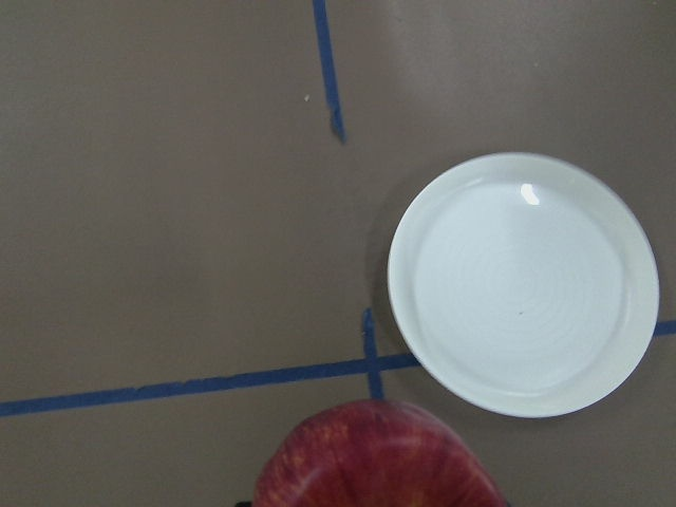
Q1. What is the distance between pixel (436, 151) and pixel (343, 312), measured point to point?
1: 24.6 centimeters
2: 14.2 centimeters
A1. 2

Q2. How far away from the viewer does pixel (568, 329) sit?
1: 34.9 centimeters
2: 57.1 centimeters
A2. 1

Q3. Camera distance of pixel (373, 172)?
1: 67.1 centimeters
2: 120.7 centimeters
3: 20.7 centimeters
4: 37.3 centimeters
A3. 4

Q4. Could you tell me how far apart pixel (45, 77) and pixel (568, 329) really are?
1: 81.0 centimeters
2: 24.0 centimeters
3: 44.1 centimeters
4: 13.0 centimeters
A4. 3

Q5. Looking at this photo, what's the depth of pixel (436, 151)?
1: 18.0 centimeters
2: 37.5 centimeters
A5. 2

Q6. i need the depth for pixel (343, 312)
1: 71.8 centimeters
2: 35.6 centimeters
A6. 2

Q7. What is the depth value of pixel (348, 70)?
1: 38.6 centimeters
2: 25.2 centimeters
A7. 1

